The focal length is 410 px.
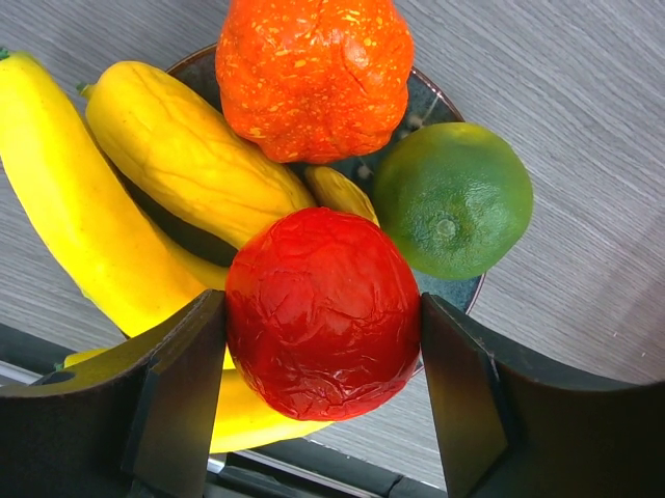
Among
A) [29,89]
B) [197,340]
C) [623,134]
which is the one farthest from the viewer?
[623,134]

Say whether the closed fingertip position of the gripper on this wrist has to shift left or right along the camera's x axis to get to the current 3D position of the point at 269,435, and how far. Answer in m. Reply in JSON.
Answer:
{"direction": "left", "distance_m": 0.024}

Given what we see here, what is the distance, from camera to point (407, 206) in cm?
17.6

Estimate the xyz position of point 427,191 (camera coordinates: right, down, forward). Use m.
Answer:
(0.039, -0.025, 0.171)

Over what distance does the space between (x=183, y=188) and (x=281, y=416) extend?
0.103 meters

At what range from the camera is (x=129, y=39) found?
198 millimetres

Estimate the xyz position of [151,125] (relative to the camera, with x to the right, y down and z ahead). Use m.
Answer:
(-0.069, -0.048, 0.154)

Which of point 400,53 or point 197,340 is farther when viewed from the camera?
point 400,53

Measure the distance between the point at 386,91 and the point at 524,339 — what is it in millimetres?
215

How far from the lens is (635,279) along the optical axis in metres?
0.283

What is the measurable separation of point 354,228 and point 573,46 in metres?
0.196

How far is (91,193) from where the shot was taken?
0.136 meters

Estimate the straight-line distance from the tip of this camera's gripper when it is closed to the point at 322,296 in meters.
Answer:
0.036

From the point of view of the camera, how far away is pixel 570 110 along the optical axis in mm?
239

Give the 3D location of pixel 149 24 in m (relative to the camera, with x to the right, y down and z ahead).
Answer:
(-0.090, -0.111, 0.197)

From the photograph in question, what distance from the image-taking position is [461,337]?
3.85 inches

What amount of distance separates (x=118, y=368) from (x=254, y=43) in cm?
10.9

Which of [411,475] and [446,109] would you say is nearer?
[411,475]

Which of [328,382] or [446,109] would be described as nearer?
[328,382]

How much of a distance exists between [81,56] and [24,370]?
0.607ft

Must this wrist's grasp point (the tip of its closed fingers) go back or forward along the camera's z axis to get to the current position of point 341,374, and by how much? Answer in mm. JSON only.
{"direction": "back", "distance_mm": 35}

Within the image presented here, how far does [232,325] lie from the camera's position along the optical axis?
107 millimetres

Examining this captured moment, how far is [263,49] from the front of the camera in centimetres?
13.4

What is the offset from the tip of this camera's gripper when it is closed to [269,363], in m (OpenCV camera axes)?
(-0.015, 0.014, -0.032)

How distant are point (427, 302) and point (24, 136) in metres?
0.135

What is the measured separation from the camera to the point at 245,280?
0.404 ft

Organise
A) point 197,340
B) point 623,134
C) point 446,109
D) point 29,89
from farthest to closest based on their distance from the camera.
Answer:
point 623,134
point 446,109
point 29,89
point 197,340
